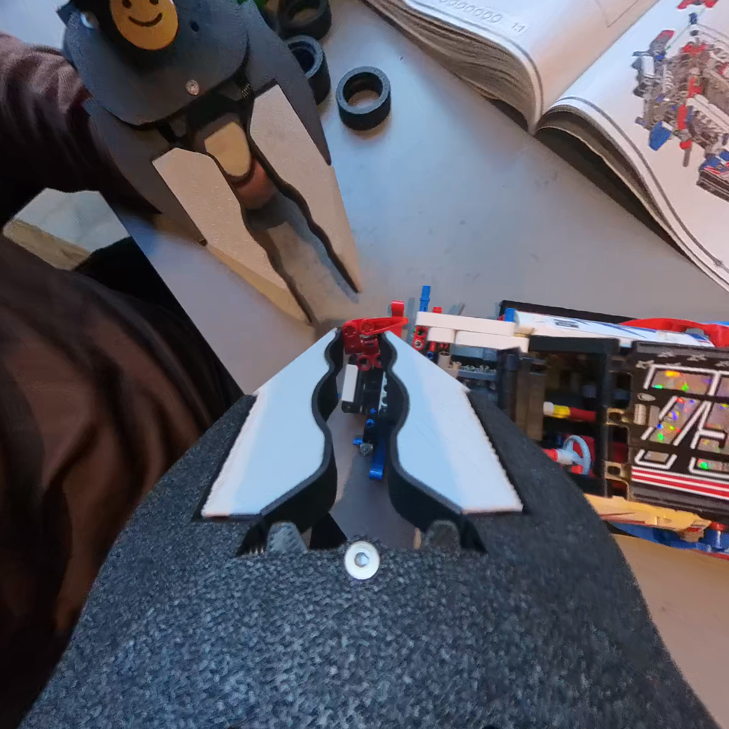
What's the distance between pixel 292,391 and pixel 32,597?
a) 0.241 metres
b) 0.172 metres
a)
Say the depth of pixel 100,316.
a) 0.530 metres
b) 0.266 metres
b)
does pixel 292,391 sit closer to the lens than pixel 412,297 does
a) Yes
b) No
a)
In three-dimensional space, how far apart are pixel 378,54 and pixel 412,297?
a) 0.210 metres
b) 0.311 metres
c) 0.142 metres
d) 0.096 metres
a)
